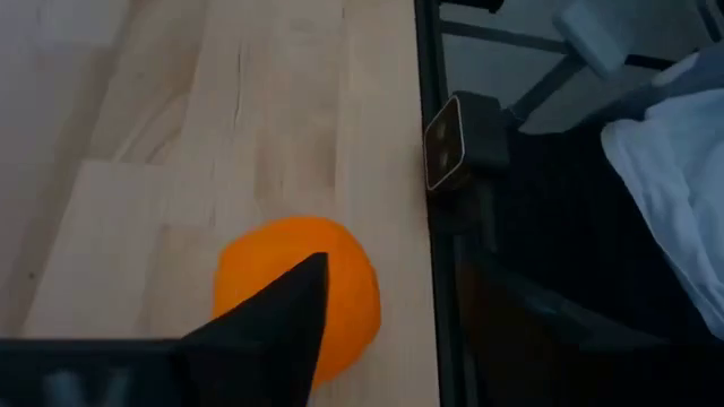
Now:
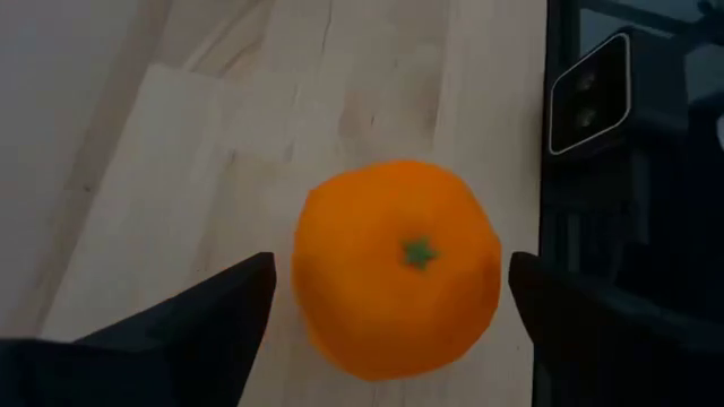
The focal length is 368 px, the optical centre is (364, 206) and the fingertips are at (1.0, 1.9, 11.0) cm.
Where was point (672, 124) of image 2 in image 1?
[499, 160]
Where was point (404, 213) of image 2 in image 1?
[293, 261]
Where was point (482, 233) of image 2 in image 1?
[358, 269]
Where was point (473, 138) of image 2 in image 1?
[368, 184]
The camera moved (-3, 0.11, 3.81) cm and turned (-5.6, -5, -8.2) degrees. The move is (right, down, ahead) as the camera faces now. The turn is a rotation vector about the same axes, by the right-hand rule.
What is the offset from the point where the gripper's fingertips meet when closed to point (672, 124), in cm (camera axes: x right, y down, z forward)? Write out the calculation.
Match in image 1: (499, 160)
Lens distortion: small
Without the rotation = (499, 160) rotated by (5.6, 5, 8.2) degrees = (547, 144)
Parallax in x = 547 - 672 = -125 px
Pixels from centre = 547 - 364 = 183 px
Depth = (focal length * move right - pixels from centre * move ahead) / parallax = (368 * (-3) - 183 * 3.81) / (-125) = (-1104 - 697.23) / (-125) = -1801.23 / (-125) = 14.4 cm
Right of the camera ~ 12.3 cm
Down from the camera ~ -3.3 cm
Offset = (right, down, depth) - fingertips = (12.3, -3.3, 14.4) - (1.0, 1.9, 11.0) = (11.3, -5.2, 3.4) cm
Would the fingertips close on that exact spot? no
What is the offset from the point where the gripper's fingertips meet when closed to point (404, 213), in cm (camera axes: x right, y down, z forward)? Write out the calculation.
Match in image 1: (293, 261)
Lens distortion: small
Without the rotation = (293, 261) rotated by (5.6, 5, 8.2) degrees = (322, 216)
Parallax in x = 322 - 404 = -82 px
Pixels from centre = 322 - 364 = -42 px
Depth = (focal length * move right - pixels from centre * move ahead) / parallax = (368 * (-3) - (-42) * 3.81) / (-82) = (-1104 - (-160.02)) / (-82) = -943.98 / (-82) = 11.5 cm
Right of the camera = (x - centre x) * depth / focal length = (404 - 364) * 11.5 / 368 = 1.2 cm
Down from the camera = (y - centre y) * depth / focal length = (213 - 206) * 11.5 / 368 = 0.2 cm
Offset = (right, down, depth) - fingertips = (1.2, 0.2, 11.5) - (1.0, 1.9, 11.0) = (0.2, -1.7, 0.5) cm
Would the fingertips close on that exact spot? maybe
